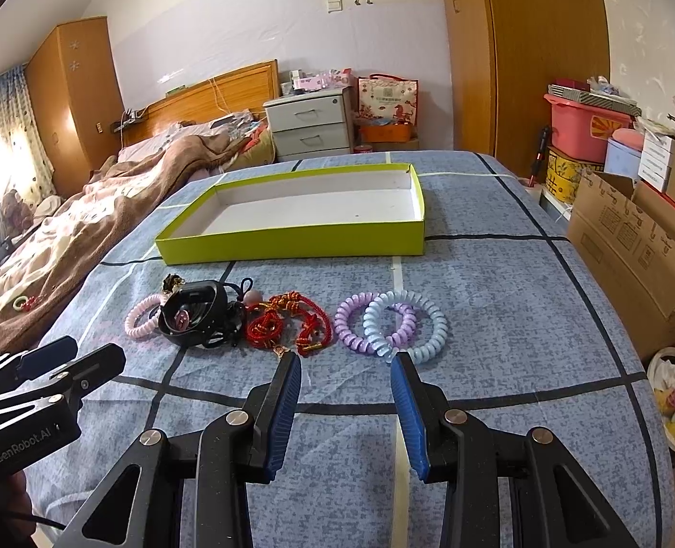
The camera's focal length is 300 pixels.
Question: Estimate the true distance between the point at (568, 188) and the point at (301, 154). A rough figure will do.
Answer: 48 inches.

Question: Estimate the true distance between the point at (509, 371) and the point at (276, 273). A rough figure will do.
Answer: 8 inches.

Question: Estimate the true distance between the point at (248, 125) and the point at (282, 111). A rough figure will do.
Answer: 13 inches.

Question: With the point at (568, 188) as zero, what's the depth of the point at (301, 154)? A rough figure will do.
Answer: 26 inches.

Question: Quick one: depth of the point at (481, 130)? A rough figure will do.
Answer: 40 inches.

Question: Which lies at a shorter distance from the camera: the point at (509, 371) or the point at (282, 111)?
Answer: The point at (509, 371).

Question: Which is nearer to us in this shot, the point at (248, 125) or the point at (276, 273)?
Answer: The point at (276, 273).

